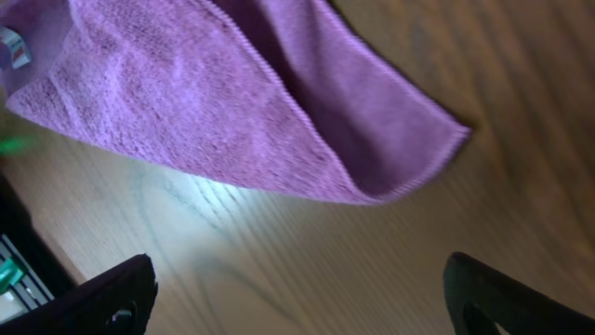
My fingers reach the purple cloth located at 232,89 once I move 4.0 cm left, 3.6 cm up and 12.2 cm forward.
